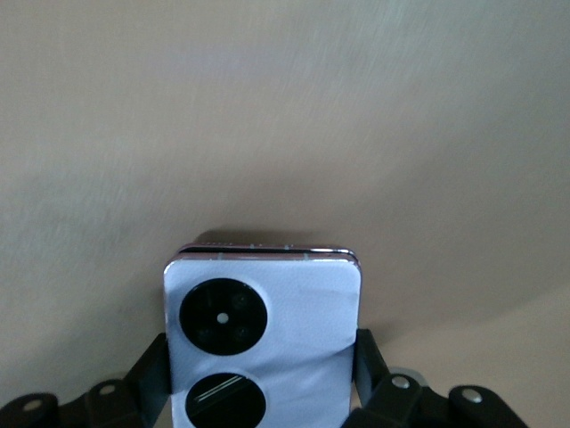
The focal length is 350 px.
> Depth estimate for the lavender phone located at (268, 303), please. Round it. Spell it out.
thirteen centimetres
> Judging from the image, how far is the lavender phone located at (268, 303) from pixel (2, 198)? Round it. Spell it out.
eleven centimetres
> How much more distant from the viewpoint is pixel (396, 348) than pixel (247, 169)? Round it. Spell it out.
two centimetres
> How much distance separates the camera from pixel (135, 360)? Round it. Spell it out.
sixteen centimetres
> i need the depth for pixel (2, 198)
Round it. Spell it out.
fourteen centimetres
> From the camera, how far is pixel (352, 106)? Round it. Spell it out.
thirteen centimetres
> Depth estimate for pixel (440, 160), please. Round it. Spell it out.
fourteen centimetres
> Guess how far pixel (6, 281) is from the lens. Round it. Spell it out.
fourteen centimetres
